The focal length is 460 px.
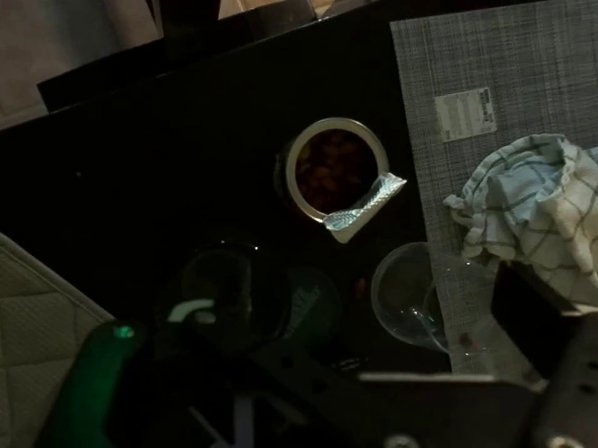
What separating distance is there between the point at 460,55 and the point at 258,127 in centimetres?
21.5

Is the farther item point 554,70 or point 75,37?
point 75,37

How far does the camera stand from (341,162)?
1.268ft

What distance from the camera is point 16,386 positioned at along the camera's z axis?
13.82 inches

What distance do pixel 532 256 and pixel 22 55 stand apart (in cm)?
111.2

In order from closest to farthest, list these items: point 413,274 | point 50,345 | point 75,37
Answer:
point 50,345 → point 413,274 → point 75,37

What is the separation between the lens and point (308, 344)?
0.43m

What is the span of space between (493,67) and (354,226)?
0.802ft

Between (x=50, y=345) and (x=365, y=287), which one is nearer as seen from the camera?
(x=50, y=345)

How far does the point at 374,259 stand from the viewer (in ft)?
1.46

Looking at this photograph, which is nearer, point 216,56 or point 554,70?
point 216,56

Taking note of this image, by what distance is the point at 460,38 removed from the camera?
0.46 meters

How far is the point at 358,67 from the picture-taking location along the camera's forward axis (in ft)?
1.42

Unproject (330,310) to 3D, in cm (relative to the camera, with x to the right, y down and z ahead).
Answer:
(3.0, 8.2, 43.3)

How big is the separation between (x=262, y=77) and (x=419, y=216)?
0.659 ft

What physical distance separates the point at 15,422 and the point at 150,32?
96.6 cm

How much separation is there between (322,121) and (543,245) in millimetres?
235

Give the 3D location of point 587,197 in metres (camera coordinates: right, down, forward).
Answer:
(0.257, -0.024, 0.417)

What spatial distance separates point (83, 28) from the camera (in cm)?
104.8

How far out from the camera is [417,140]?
0.45m

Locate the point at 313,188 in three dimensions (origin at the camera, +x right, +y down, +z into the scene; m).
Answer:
(0.012, -0.029, 0.378)

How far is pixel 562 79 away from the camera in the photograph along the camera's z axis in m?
0.48

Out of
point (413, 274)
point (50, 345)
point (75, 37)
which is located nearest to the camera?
point (50, 345)
